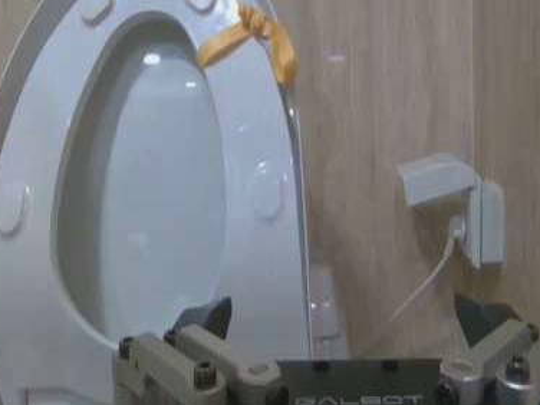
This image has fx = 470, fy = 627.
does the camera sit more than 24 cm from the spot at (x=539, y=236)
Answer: yes
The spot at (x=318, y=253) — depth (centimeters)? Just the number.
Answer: 82.3
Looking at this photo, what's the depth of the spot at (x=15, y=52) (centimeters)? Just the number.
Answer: 60.5
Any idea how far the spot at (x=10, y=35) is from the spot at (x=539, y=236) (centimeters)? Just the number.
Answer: 90.0
